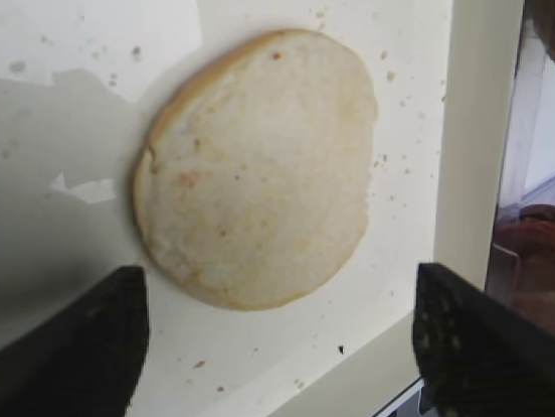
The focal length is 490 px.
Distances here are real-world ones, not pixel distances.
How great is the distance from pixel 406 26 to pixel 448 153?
0.213ft

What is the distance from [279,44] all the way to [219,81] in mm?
20

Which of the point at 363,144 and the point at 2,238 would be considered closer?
the point at 2,238

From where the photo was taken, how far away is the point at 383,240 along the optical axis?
0.701ft

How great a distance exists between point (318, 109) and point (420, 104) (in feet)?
0.22

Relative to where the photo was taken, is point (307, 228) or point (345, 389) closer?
point (307, 228)

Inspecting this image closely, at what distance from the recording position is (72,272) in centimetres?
13.1

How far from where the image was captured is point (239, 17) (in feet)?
0.44

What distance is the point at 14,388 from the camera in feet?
0.23

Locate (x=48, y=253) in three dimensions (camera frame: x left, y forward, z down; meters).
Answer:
(0.057, 0.125, 0.011)

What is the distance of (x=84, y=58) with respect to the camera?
113mm

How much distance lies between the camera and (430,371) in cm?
11.2

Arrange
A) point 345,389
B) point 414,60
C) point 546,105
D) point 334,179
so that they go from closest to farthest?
point 334,179, point 414,60, point 345,389, point 546,105

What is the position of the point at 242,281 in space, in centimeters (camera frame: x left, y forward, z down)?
(1.1, 15.7, 2.3)

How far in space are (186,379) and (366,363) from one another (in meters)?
0.09

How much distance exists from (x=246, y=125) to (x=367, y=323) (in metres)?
0.13

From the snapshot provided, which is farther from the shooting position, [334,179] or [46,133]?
[334,179]

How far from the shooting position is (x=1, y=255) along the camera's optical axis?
118 mm

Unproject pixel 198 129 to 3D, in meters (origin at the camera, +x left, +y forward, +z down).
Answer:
(0.021, 0.129, -0.021)

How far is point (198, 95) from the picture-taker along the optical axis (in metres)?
0.13

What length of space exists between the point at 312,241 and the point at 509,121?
0.318 feet

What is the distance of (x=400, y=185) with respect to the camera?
8.17 inches

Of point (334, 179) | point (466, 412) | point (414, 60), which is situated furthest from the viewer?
point (414, 60)
